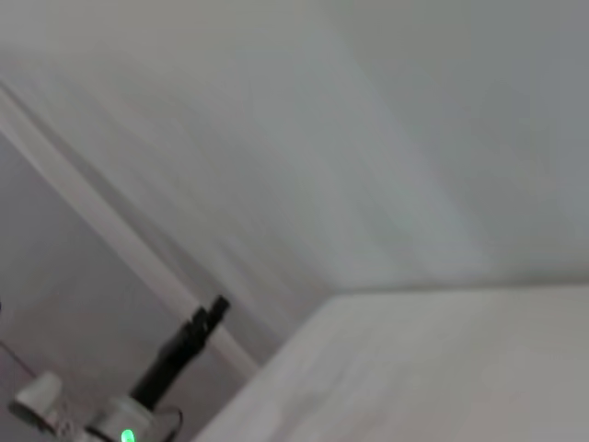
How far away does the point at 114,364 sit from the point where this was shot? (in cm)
About 154.0 cm.
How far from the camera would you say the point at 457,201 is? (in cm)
Approximately 56.5 cm.
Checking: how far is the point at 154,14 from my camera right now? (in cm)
I'd say 68.9 cm.
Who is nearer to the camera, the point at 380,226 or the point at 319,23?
The point at 319,23 is the nearer one.
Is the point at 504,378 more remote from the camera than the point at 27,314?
Nope.
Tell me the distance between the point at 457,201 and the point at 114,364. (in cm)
About 125.1 cm, straight-line.
